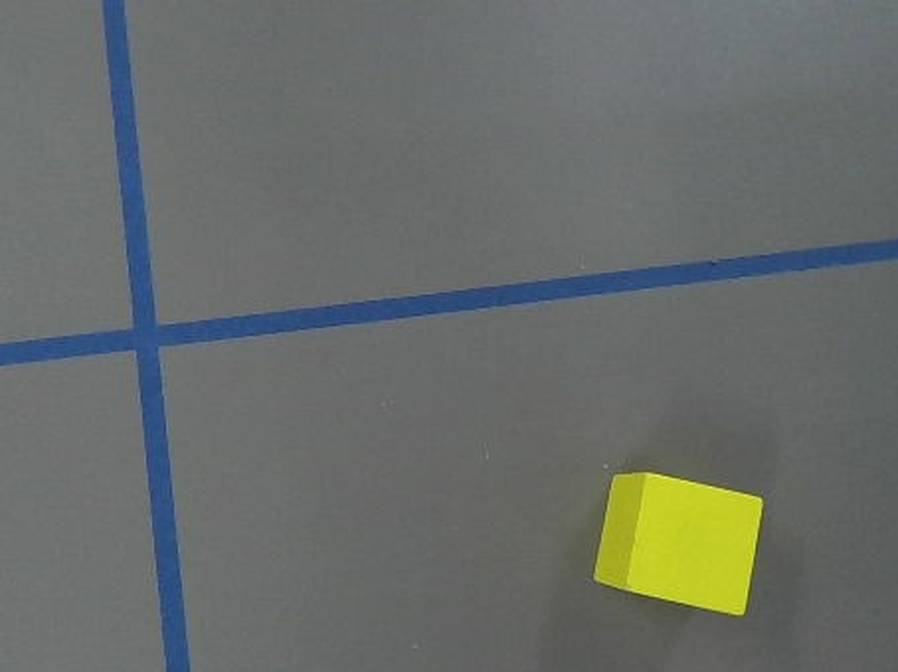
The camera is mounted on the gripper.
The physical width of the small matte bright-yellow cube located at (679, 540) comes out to 6 centimetres.
